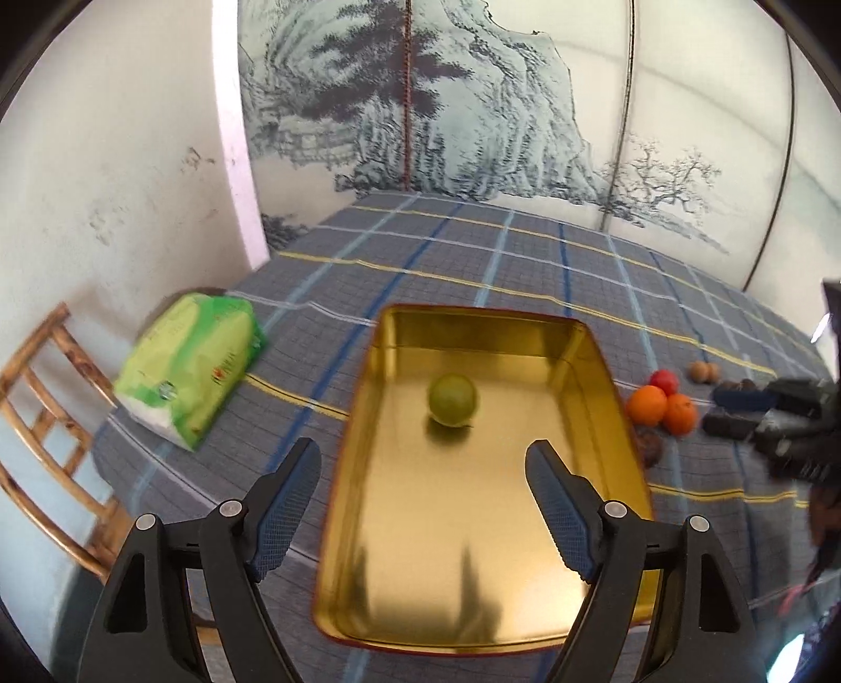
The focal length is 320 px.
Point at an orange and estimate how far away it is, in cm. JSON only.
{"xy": [646, 404], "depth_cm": 21.7}
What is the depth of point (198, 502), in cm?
17.6
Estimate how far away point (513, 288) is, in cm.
38.1
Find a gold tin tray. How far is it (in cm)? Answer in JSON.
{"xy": [439, 553], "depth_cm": 17.0}
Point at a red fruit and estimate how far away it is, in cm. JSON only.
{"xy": [664, 380], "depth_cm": 24.0}
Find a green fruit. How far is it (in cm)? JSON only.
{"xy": [453, 397], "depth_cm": 21.8}
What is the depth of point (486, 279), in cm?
39.3
